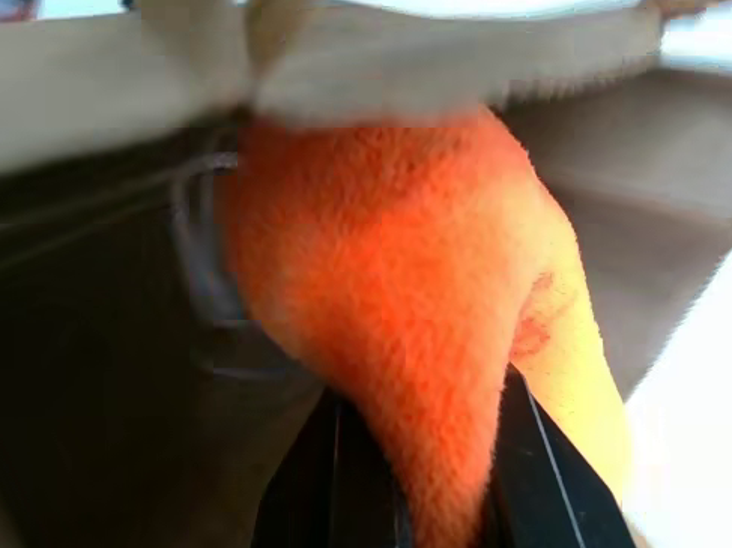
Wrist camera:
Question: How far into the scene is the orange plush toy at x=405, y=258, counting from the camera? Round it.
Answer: 7 centimeters

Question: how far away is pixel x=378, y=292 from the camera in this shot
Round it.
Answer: 7 centimeters

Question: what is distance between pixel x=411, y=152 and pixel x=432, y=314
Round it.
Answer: 2 centimeters

